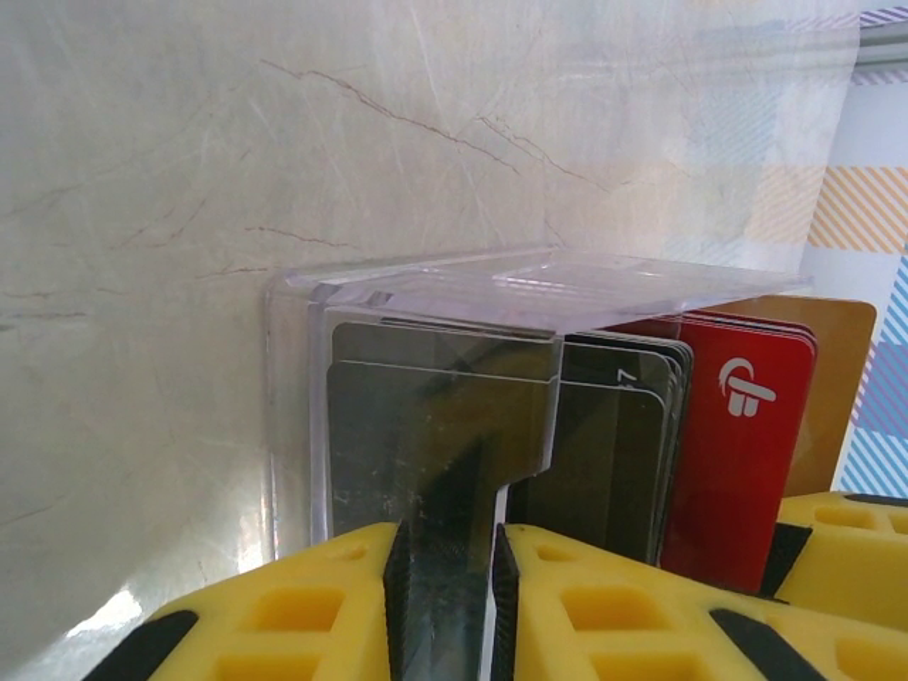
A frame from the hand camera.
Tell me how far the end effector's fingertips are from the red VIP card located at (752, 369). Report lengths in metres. 0.064 m
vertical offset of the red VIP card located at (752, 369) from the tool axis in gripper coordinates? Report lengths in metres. up: 0.023 m
